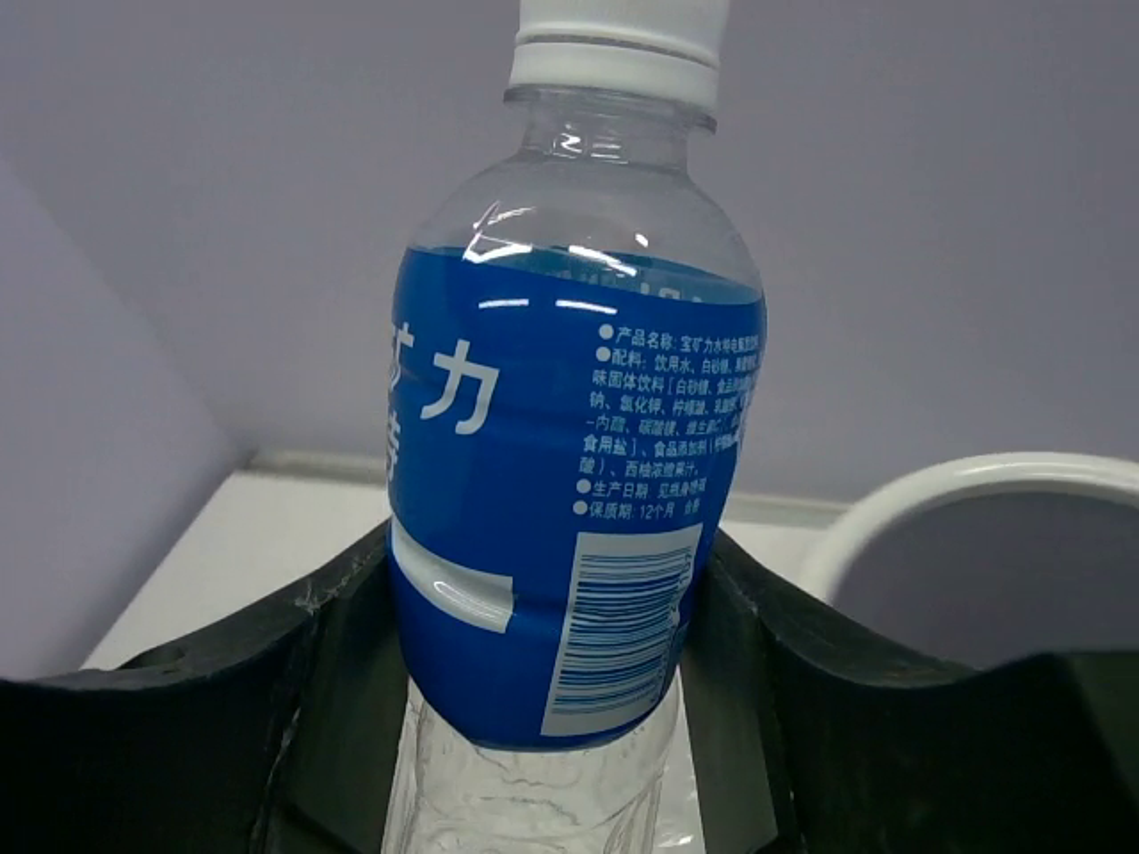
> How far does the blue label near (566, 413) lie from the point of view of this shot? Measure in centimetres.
Maybe 9.3 centimetres.
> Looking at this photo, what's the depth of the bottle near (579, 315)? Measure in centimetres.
9.0 centimetres, roughly.
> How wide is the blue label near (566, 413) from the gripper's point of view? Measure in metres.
I'd say 0.052 metres.
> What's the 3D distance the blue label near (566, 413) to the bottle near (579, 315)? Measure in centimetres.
I'd say 1.3 centimetres.
